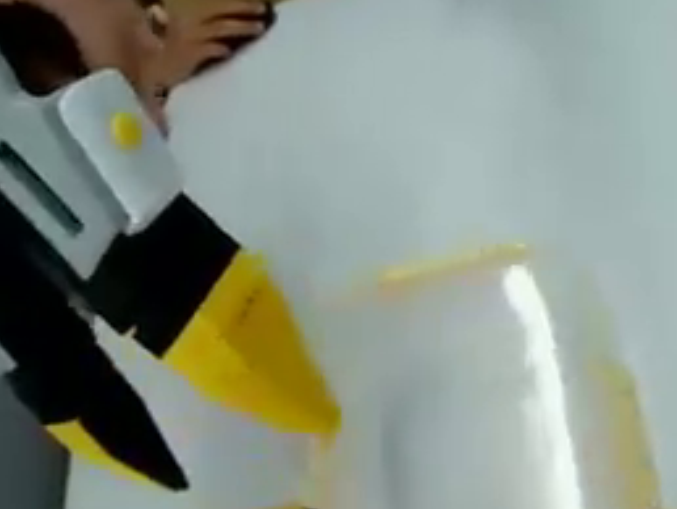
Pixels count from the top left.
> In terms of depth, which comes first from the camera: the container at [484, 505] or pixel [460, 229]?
Looks like the container at [484, 505].
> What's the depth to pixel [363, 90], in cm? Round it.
It's roughly 42 cm from the lens.
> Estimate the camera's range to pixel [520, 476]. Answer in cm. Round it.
Close to 22 cm.
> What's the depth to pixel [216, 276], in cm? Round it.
Depth: 11 cm.
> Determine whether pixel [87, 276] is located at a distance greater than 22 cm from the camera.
no
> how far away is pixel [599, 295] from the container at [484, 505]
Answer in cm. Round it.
11 cm or so.
